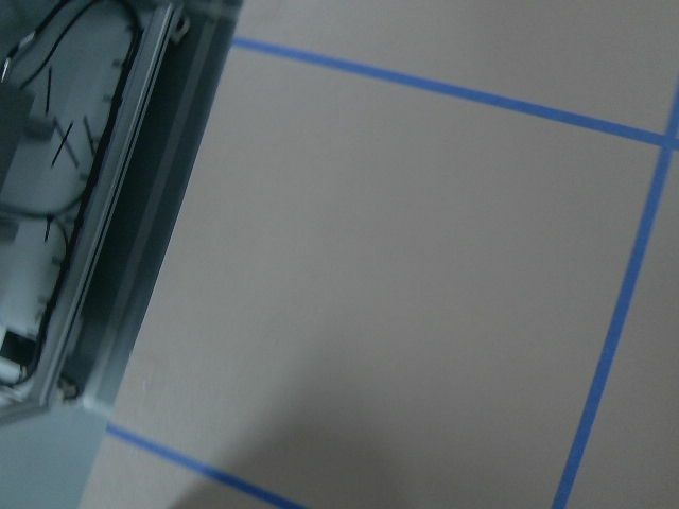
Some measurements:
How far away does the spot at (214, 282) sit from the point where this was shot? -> 45 centimeters
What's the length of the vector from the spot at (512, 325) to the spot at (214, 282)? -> 26 centimeters
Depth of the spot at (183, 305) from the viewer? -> 45 centimeters
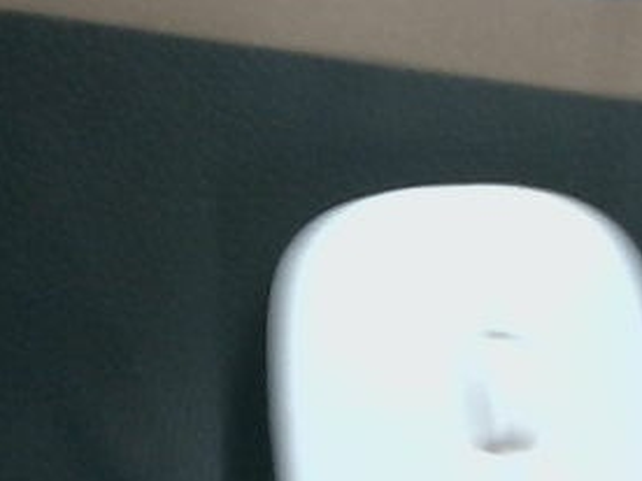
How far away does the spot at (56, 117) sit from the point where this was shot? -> 16 centimeters
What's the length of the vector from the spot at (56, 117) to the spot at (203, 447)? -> 5 centimeters
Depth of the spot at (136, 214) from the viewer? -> 16 centimeters
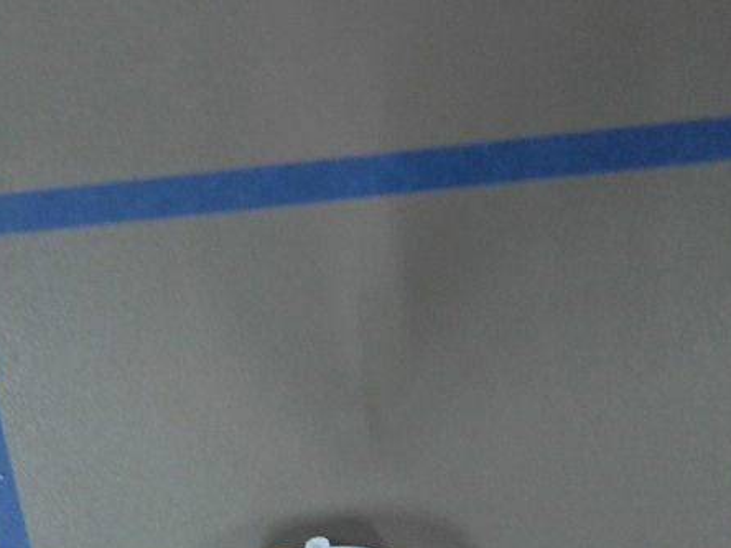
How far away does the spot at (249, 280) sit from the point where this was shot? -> 19 centimeters
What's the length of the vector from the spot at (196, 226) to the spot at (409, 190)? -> 5 centimeters
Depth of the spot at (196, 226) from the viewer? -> 18 centimeters
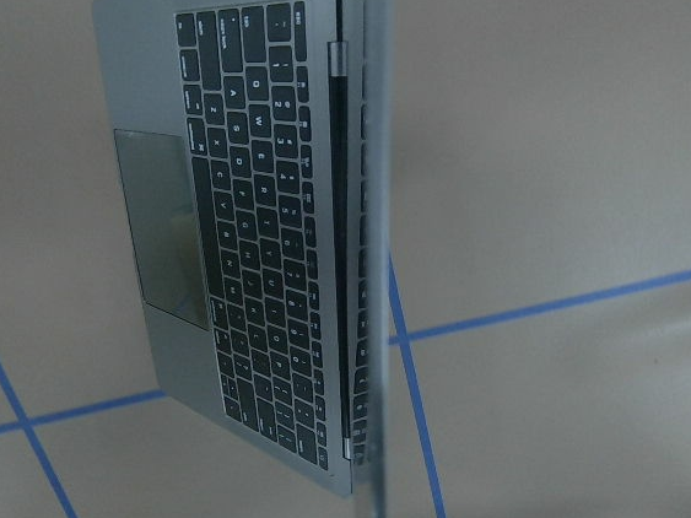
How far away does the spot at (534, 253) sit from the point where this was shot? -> 51 centimeters
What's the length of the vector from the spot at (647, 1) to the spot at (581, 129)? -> 10 centimeters
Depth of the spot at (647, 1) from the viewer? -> 44 centimeters
